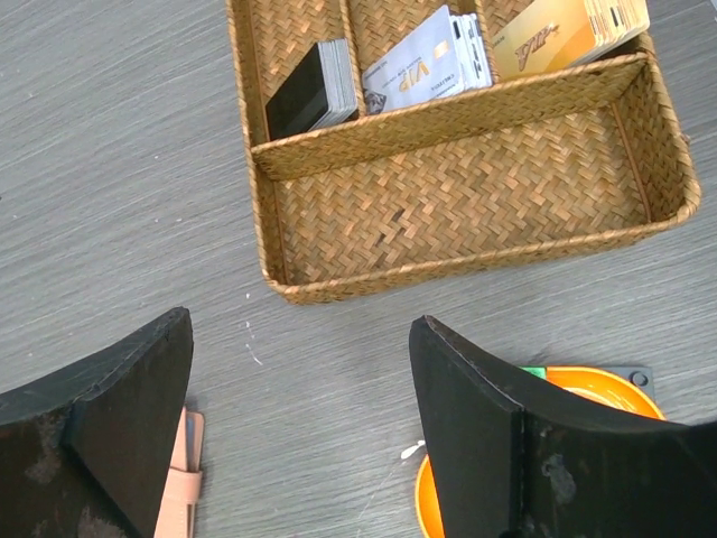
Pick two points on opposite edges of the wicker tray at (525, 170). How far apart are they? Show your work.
Real size ≈ 25.7 cm
Opposite edges: (247, 154), (669, 99)
Size in pixels = √((669 − 247)² + (154 − 99)²) = 426 px
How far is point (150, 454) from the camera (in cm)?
11.2
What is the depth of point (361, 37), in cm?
38.9
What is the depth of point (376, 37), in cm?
38.6
